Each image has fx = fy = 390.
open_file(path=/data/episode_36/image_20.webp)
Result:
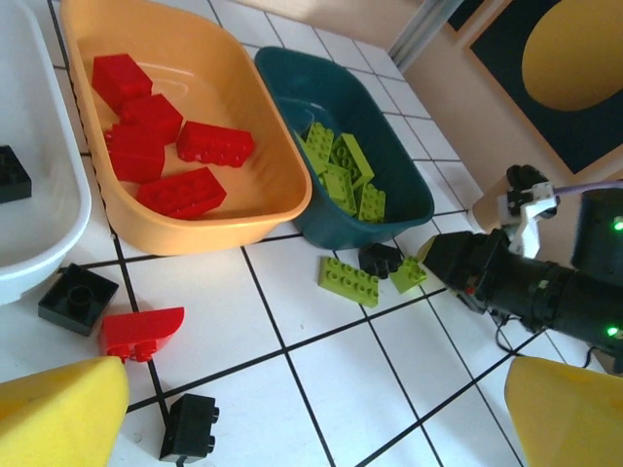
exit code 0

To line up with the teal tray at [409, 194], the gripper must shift right.
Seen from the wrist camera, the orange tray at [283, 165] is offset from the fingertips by 2.7 cm to the left.
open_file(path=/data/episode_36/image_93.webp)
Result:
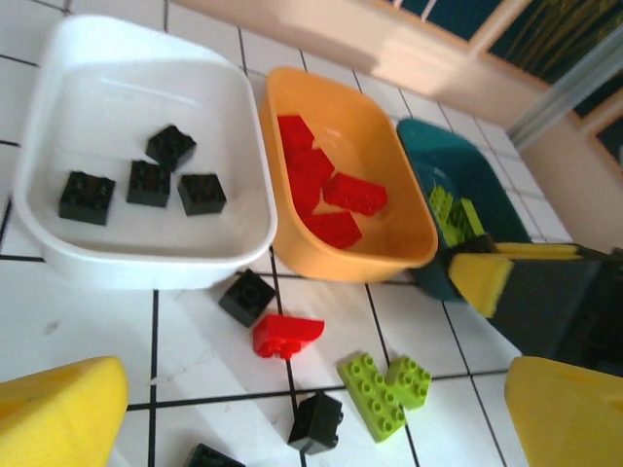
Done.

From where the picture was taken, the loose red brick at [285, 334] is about 27.9 cm away.
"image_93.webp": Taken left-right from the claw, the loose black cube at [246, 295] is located 5.1 cm to the left.
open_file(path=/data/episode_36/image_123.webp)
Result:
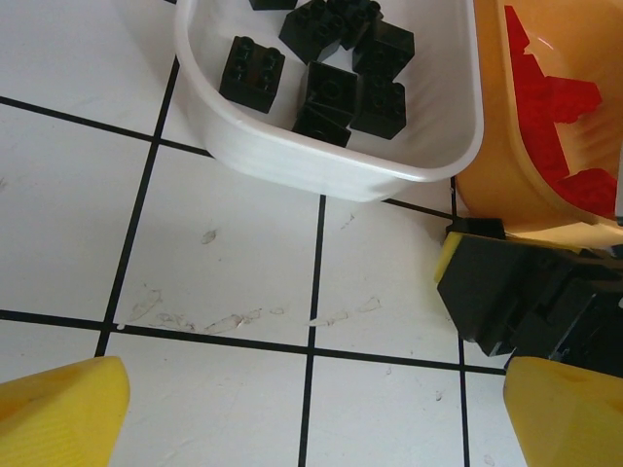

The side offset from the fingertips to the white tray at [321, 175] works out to 0.4 cm to the right.
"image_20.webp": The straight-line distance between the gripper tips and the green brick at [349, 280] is 27.7 cm.
